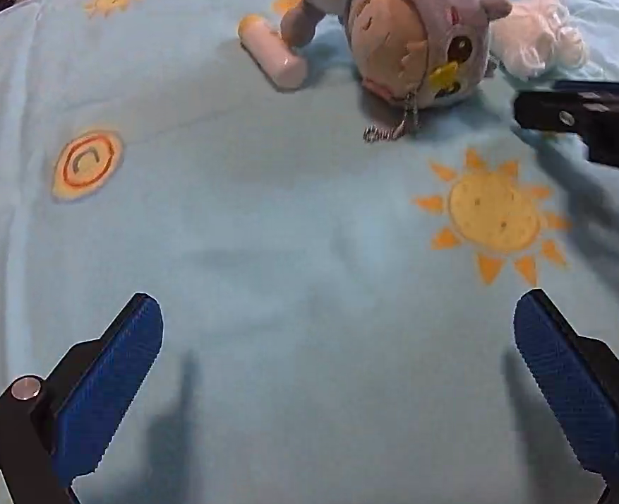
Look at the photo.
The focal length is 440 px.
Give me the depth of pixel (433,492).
Around 11.2 cm.
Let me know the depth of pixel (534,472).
Around 11.0 cm.
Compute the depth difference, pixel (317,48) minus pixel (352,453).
Around 11.0 cm.
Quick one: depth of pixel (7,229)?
Around 17.3 cm.
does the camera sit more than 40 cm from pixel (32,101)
No.
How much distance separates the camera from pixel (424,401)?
Around 12.7 cm.
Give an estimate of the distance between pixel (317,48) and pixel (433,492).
Around 22.6 cm.
